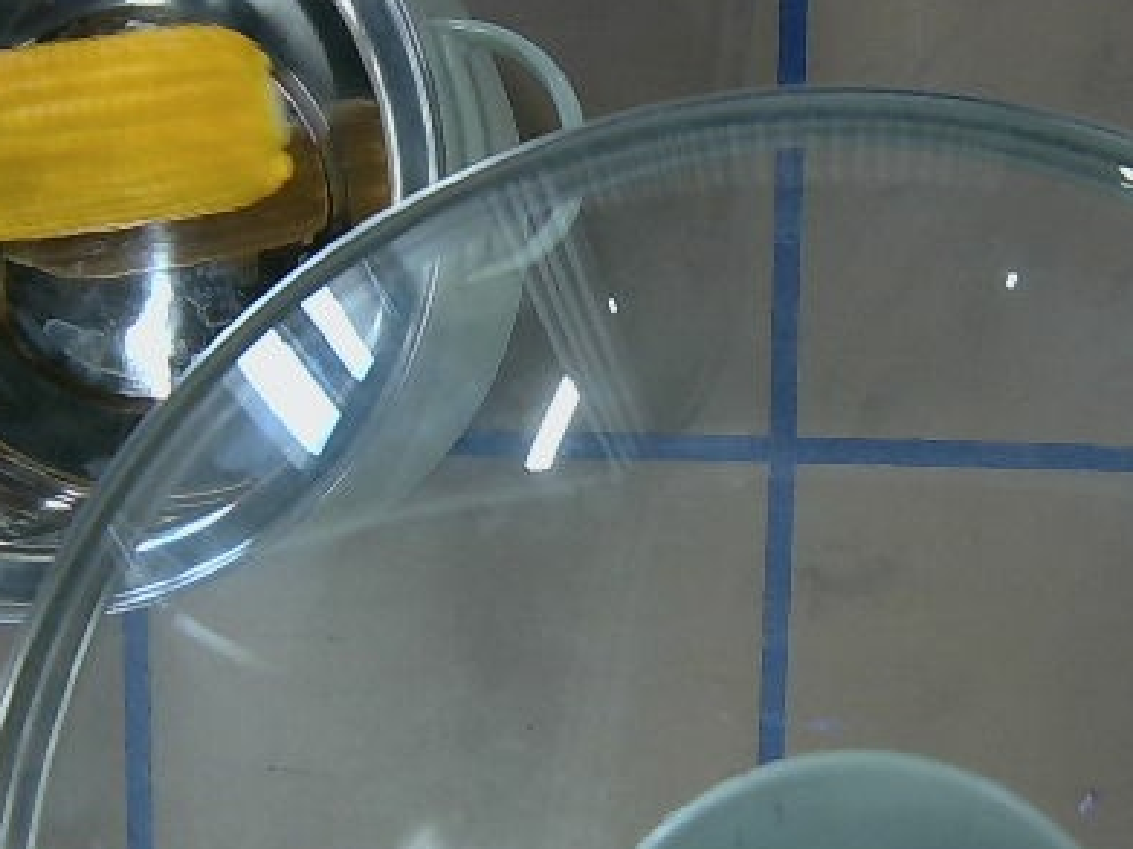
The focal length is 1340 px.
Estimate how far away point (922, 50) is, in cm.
48.2
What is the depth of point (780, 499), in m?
0.49
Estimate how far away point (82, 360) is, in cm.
46.0
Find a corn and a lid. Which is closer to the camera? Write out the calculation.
Corn: at (123, 128), depth ≈ 34.9 cm
Lid: at (966, 433), depth ≈ 48.5 cm
Comparison: 34.9 < 48.5
Closer: corn
